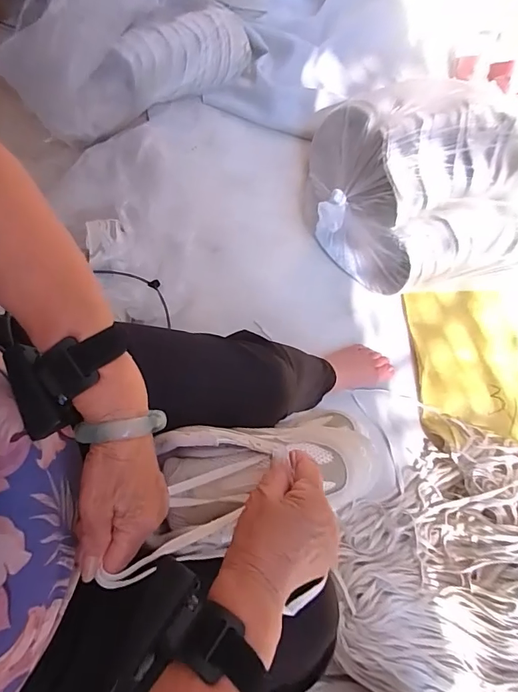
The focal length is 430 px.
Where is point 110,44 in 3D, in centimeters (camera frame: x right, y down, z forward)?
(-31.6, -63.9, 82.7)

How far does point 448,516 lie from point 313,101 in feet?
3.013

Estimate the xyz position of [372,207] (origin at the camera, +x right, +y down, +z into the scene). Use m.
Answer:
(0.208, -0.273, 0.850)

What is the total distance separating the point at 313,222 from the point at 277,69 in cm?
40.6

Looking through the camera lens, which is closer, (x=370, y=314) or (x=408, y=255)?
(x=408, y=255)

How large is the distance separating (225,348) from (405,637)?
1.932ft

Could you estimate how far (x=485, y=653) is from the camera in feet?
2.478

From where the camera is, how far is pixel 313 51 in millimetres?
1077

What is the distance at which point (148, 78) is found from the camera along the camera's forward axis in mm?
878

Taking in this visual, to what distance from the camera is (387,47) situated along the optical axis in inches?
45.56

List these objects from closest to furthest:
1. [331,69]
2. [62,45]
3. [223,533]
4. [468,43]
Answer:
[223,533]
[62,45]
[331,69]
[468,43]

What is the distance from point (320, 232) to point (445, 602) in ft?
2.301

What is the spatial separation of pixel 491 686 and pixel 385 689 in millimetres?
161

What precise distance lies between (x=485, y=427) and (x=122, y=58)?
105.2 centimetres

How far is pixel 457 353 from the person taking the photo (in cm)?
96.0

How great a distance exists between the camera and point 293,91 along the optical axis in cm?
101.0

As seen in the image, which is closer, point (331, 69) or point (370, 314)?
point (370, 314)

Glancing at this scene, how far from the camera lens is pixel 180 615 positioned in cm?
28.8

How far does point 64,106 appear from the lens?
2.818 feet

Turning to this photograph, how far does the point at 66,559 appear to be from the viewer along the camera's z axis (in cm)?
32.3

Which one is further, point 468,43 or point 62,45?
point 468,43

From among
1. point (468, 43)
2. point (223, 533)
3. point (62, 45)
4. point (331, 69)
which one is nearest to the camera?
point (223, 533)

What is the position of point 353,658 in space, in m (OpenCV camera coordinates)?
(0.132, 0.467, 0.710)
